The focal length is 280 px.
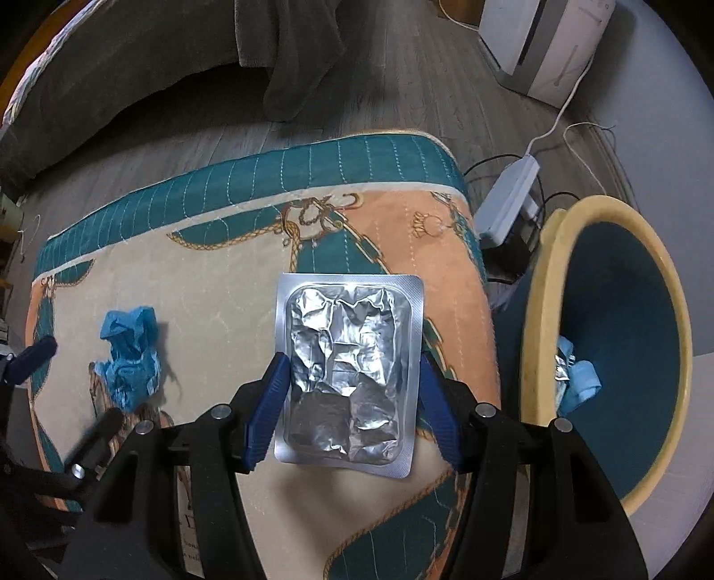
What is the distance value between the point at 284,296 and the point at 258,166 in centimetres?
10.1

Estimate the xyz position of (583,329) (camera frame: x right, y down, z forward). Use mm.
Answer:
(301, 48, 264)

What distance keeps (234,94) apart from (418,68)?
1.648 ft

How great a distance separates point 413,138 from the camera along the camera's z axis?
0.591 feet

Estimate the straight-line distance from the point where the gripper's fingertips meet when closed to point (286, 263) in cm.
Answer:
7.2

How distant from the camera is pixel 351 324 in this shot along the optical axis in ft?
0.39

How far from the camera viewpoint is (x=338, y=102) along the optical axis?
510mm

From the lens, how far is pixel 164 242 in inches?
6.49

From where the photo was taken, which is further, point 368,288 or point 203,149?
point 203,149

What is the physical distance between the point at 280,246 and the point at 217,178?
7.7 cm

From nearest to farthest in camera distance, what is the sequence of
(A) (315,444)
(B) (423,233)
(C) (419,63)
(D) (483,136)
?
(A) (315,444) → (B) (423,233) → (D) (483,136) → (C) (419,63)

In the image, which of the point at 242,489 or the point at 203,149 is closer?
the point at 242,489

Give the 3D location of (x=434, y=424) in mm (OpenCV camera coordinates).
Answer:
(29, 48, 88)

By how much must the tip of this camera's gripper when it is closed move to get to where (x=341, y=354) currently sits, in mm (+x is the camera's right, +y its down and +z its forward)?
(-6, -10, -12)

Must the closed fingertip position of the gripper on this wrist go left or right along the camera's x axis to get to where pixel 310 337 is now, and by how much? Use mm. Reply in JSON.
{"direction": "left", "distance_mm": 21}

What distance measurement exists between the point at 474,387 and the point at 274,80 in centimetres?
60.1

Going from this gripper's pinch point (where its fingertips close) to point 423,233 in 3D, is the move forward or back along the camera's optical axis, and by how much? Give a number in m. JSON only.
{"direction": "forward", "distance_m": 0.028}

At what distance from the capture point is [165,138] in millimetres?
514

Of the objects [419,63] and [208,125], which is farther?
[419,63]

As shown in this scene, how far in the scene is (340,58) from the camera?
1.870ft

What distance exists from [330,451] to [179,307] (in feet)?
0.43

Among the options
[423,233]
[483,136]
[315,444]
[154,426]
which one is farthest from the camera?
[483,136]

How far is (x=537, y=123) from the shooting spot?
1.648 feet

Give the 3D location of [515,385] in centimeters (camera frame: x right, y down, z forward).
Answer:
(9.6, 5.5, 13.6)

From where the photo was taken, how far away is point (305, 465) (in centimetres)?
13.1

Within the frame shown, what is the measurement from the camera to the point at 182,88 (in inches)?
22.72

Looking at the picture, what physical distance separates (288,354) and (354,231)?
0.261 feet
